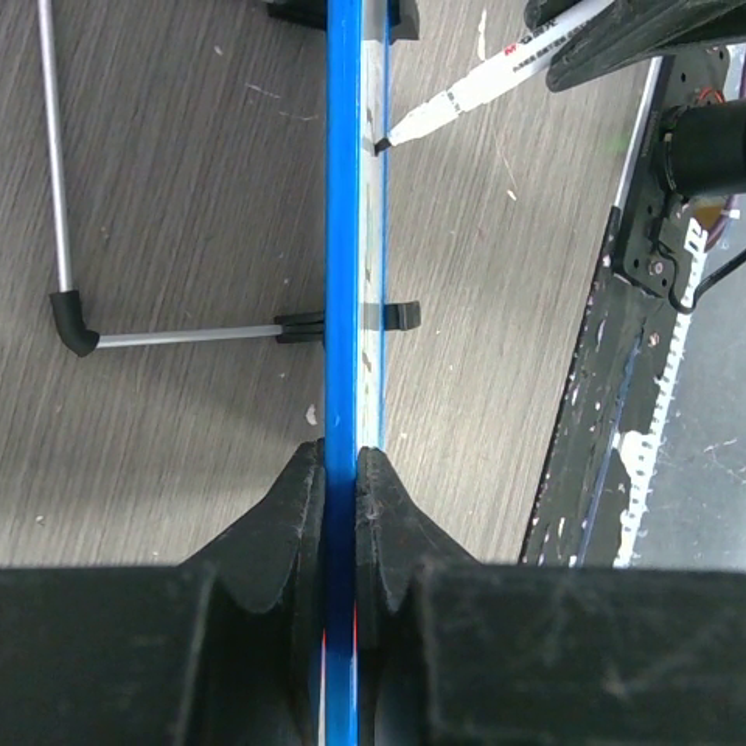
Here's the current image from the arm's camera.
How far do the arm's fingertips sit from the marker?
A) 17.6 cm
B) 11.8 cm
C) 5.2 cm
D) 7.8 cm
B)
